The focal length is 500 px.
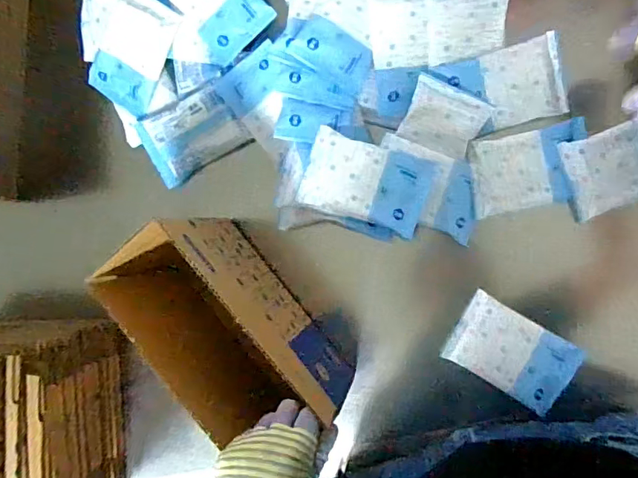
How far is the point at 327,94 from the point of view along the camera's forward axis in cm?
56.0

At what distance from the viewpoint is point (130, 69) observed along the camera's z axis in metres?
0.647

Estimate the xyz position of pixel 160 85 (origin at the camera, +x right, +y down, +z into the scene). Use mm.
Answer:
(-199, -196, 648)

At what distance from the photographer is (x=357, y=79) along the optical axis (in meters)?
0.554

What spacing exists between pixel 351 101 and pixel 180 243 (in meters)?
0.251

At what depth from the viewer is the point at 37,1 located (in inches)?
29.80

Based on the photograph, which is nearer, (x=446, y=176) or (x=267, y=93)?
(x=446, y=176)

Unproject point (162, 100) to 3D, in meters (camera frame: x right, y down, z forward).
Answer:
(-0.198, -0.179, 0.654)

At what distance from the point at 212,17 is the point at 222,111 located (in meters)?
0.111

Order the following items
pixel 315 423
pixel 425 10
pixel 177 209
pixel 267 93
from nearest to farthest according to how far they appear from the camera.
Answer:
pixel 315 423 < pixel 425 10 < pixel 267 93 < pixel 177 209

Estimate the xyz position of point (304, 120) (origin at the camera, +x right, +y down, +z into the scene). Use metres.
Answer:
(-0.014, -0.133, 0.554)

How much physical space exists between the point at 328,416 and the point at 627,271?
72.9cm

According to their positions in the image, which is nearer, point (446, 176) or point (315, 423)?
point (315, 423)

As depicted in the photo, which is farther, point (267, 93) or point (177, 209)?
point (177, 209)

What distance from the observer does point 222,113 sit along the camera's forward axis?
24.50 inches

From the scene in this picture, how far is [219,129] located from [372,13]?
23.1cm

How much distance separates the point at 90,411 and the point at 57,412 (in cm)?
5.6

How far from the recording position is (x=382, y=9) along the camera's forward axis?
0.533 metres

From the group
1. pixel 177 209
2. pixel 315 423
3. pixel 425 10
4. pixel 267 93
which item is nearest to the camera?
pixel 315 423

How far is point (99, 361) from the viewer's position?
660 millimetres

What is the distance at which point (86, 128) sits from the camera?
36.15 inches

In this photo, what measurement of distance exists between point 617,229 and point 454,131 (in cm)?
55.6

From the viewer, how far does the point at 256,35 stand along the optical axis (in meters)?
0.595
